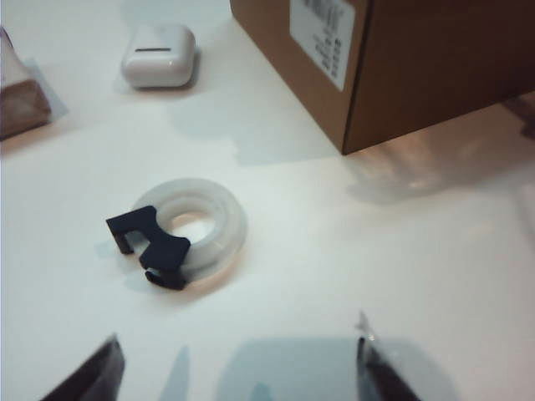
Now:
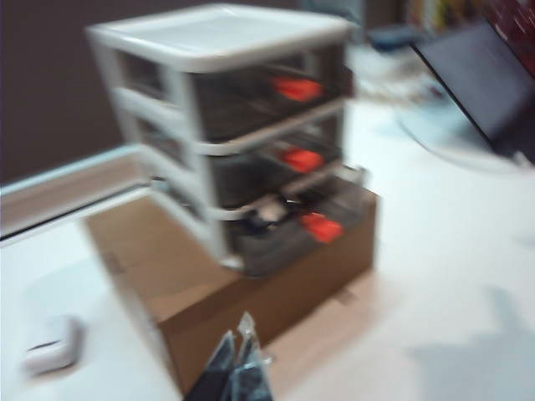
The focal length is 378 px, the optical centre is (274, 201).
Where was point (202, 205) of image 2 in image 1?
out of view
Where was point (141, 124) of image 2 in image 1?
out of view
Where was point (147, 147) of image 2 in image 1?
out of view
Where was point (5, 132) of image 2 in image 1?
out of view
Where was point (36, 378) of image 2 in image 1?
[140, 93]
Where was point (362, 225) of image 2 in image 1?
out of view
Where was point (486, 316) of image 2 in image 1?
out of view
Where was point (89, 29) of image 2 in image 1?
out of view
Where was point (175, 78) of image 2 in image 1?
out of view
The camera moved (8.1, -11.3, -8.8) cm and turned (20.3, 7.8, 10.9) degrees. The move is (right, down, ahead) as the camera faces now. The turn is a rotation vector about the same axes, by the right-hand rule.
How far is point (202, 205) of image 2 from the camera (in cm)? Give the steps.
Same point in image 1: out of view, so can't triangulate
Depth ≈ 27.4 cm
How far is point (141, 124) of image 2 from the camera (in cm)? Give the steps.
Same point in image 1: out of view, so can't triangulate
Depth ≈ 33.1 cm
